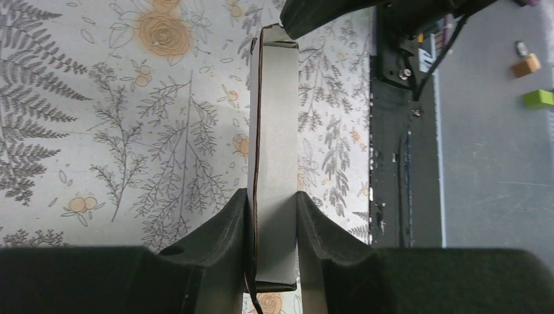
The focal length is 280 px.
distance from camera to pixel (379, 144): 0.336 meters
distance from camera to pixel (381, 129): 0.342 meters
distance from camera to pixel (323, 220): 0.100 meters
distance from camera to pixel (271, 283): 0.133 meters
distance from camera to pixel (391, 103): 0.357 meters
